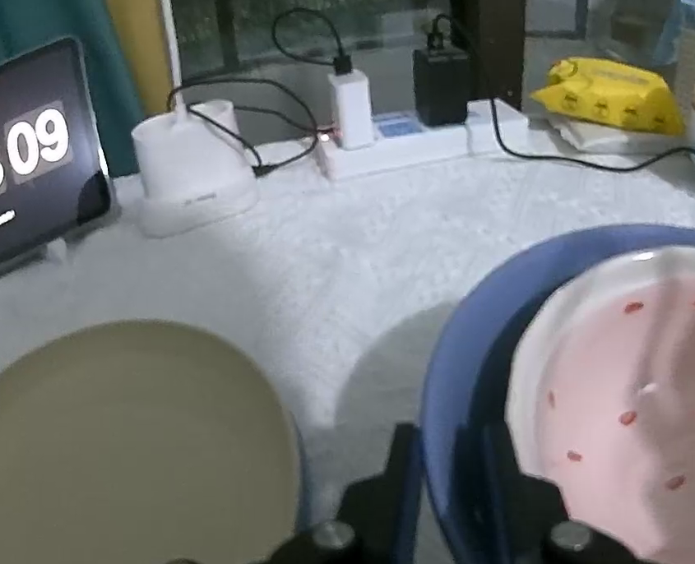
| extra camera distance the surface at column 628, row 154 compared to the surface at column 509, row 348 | 0.254m |
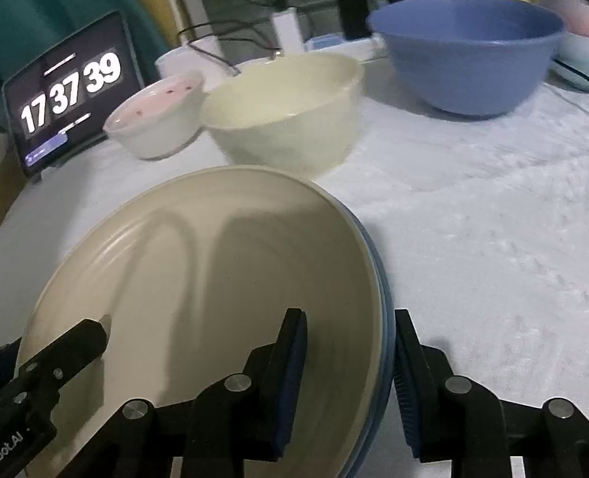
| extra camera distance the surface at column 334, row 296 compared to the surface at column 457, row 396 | 0.062m |
